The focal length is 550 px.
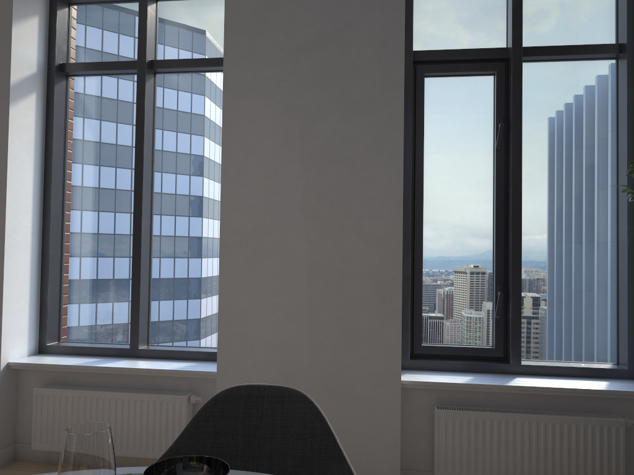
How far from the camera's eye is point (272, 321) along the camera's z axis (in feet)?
9.77

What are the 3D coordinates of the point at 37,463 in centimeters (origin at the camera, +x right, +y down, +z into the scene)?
(-166, 134, 326)

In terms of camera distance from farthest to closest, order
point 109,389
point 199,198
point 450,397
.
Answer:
1. point 199,198
2. point 109,389
3. point 450,397

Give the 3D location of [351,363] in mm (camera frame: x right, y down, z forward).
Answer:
(185, 671, 2910)

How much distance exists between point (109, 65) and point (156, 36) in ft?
1.19

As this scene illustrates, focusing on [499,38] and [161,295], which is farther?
[161,295]

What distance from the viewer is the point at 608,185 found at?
10.5 ft

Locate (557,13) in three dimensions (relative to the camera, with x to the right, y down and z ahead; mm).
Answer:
(1435, -1336, 3276)

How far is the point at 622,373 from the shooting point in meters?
3.04

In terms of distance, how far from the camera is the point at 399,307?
114 inches

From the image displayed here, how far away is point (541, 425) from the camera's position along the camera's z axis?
2.81 m

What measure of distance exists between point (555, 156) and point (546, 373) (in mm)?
1264

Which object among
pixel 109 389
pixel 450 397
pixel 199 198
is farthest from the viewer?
pixel 199 198

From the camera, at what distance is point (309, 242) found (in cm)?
296

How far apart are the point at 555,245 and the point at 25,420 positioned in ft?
11.0

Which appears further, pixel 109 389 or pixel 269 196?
pixel 109 389

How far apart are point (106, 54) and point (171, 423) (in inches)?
95.0

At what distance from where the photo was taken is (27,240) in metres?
3.41

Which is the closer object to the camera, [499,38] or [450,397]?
[450,397]

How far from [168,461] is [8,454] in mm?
2759

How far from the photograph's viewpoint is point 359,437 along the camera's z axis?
2.89 meters

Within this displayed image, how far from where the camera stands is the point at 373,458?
2.88 meters

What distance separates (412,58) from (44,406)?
2.97 meters
